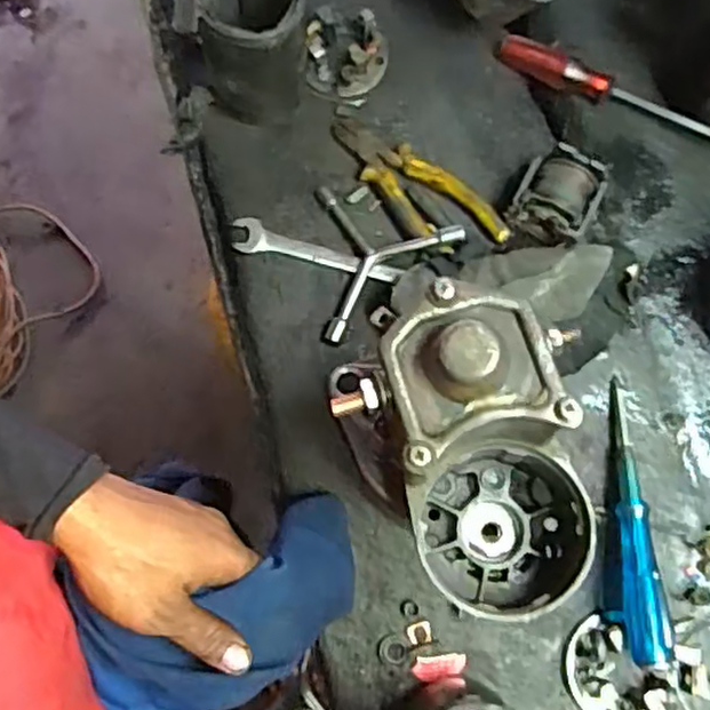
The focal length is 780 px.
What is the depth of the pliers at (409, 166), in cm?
60.4
